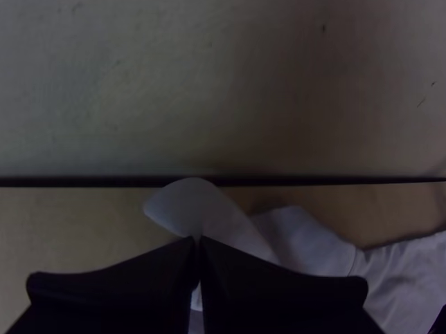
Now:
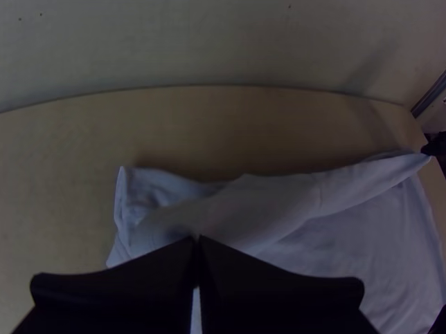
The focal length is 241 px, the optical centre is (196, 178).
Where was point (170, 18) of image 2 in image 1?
[252, 64]
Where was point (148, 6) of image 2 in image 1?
[207, 29]
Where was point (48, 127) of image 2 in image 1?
[12, 243]
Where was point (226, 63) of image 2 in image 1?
[320, 150]
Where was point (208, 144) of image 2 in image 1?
hidden
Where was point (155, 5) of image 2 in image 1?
[225, 28]
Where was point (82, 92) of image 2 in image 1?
[68, 172]
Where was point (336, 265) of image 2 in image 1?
out of view
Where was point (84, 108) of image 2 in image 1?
[68, 217]
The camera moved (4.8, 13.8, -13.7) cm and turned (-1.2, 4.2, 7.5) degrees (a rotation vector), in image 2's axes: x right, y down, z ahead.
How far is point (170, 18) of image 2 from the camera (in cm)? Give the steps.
Same point in image 1: (252, 64)
Lens distortion: too large to triangulate
Depth ≈ 25.7 cm
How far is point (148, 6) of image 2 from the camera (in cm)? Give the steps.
Same point in image 1: (207, 29)
Lens distortion: too large to triangulate
Depth ≈ 23.4 cm
